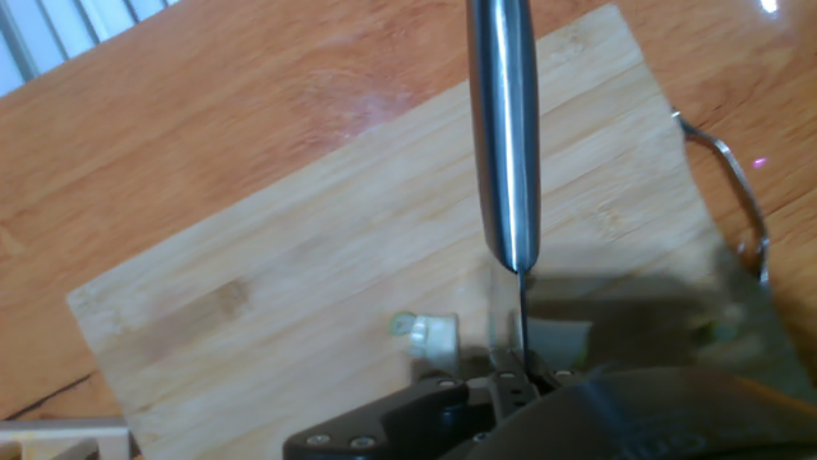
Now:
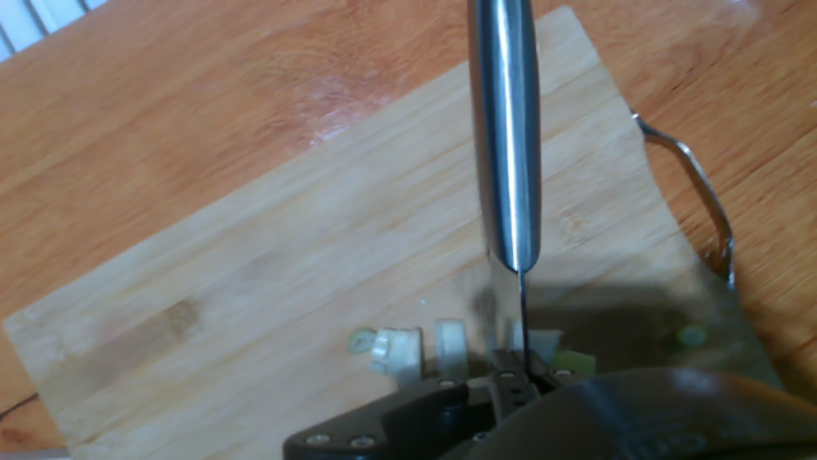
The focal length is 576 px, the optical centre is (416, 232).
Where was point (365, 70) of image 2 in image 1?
[397, 93]
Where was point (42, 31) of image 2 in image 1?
[96, 40]
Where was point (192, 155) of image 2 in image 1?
[228, 166]
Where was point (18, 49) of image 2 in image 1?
[70, 56]
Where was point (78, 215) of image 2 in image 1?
[120, 217]
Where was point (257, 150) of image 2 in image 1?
[290, 164]
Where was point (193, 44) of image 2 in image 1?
[235, 59]
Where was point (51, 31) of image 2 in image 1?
[101, 41]
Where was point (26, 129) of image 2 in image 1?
[74, 133]
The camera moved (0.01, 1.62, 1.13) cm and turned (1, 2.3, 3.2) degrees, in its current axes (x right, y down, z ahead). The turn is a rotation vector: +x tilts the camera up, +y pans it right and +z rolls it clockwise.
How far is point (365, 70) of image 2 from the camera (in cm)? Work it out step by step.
In image 1: (397, 93)
Lens distortion: small
With the camera's turn undone = (397, 93) rotated by (-1, -2.3, -3.2) degrees = (366, 105)
Parallax in y = 105 - 70 = 35 px
Pixels from centre = 105 - 232 = -127 px
Depth = (focal length * move down - pixels from centre * move ahead) / parallax = (576 * 1.62 - (-127) * 1.13) / 35 = (933.12 - (-143.51)) / 35 = 1076.63 / 35 = 30.8 cm
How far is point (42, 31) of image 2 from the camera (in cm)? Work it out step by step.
In image 1: (96, 40)
Lens distortion: small
With the camera's turn undone = (96, 40) rotated by (-1, -2.3, -3.2) degrees = (57, 66)
Parallax in y = 66 - 31 = 35 px
Pixels from centre = 66 - 232 = -166 px
Depth = (focal length * move down - pixels from centre * move ahead) / parallax = (576 * 1.62 - (-166) * 1.13) / 35 = (933.12 - (-187.58)) / 35 = 1120.7 / 35 = 32.0 cm
